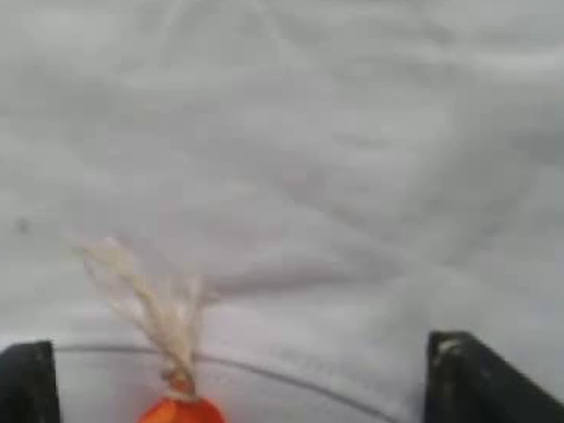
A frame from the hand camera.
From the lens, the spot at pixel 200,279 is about 13.6 cm away.
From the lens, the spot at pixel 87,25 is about 13.4 cm away.
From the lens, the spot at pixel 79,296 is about 13.6 cm away.
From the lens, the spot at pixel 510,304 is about 13.4 cm away.
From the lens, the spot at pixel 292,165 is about 13.4 cm away.
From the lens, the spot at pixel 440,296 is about 13.4 cm away.
